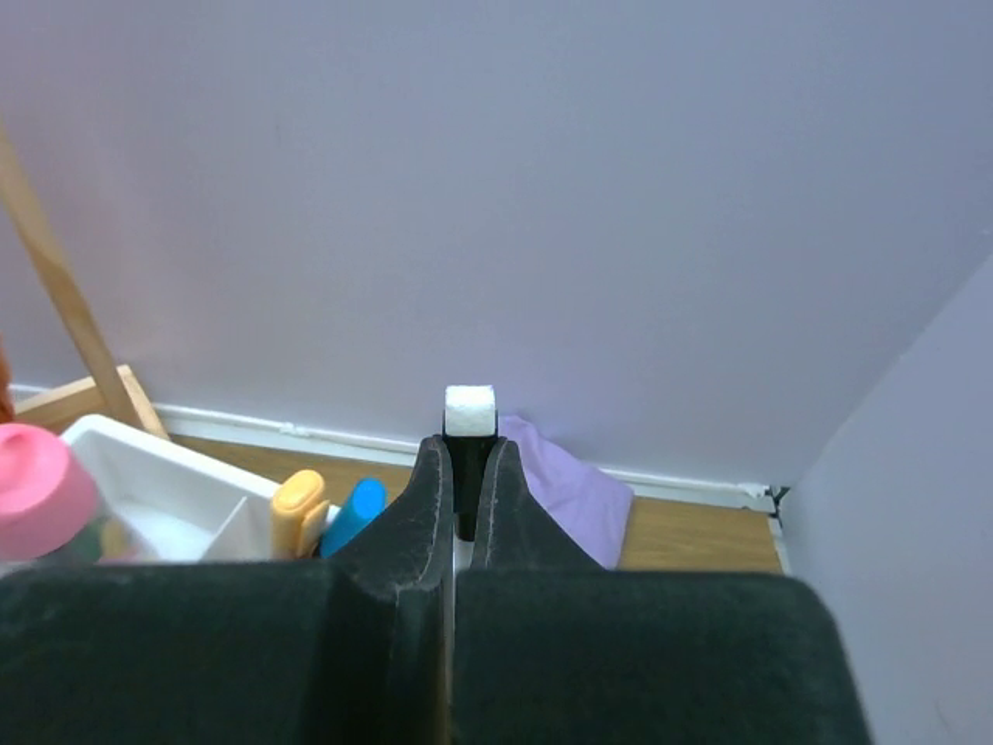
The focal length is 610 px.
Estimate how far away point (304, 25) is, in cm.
38.3
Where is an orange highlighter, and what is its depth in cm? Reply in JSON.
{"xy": [298, 508], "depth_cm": 23.8}
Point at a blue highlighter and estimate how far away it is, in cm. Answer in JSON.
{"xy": [366, 500], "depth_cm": 25.9}
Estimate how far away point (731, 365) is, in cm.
56.0
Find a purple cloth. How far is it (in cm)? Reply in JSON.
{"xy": [587, 503], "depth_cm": 58.4}
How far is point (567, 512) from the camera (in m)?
0.575
